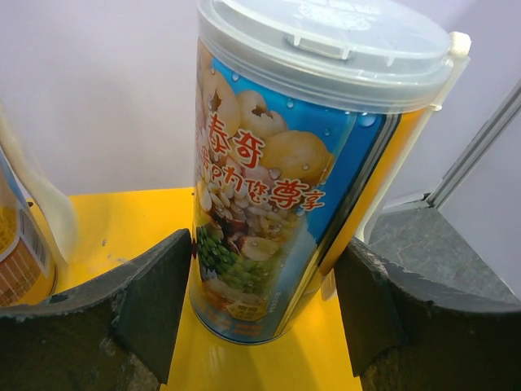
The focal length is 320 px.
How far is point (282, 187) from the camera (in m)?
0.080
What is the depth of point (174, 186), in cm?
48.9
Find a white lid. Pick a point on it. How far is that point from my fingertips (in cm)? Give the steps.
Where the fingertips would meet: pixel (260, 235), depth: about 14.9 cm
White lid: pixel (371, 56), depth: about 5.9 cm
Ahead = object depth - fingertip depth = 5.9 - 14.9 = -9.0 cm
Right of the fingertips: about 2.2 cm
Down from the fingertips: about -4.5 cm
Total distance = sqrt(ahead^2 + right^2 + down^2) = sqrt((-9.0)^2 + 2.2^2 + (-4.5)^2) = 10.3 cm
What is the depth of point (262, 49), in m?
0.060
